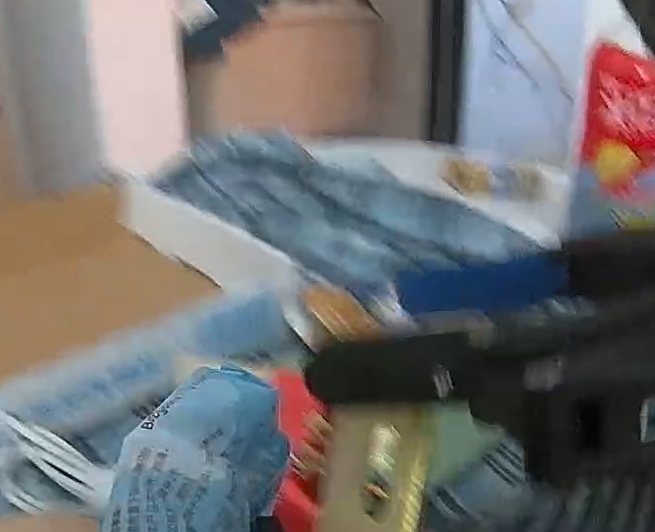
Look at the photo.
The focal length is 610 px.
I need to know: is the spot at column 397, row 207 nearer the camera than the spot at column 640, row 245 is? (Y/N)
N.
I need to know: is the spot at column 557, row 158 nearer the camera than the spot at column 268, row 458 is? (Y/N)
N.
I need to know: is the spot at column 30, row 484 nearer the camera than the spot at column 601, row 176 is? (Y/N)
Y.
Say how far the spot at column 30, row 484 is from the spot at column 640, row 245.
Roughly 0.232 m.
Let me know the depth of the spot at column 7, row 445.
Roughly 0.214 m.
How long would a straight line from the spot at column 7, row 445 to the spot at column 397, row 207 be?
Roughly 0.289 m.
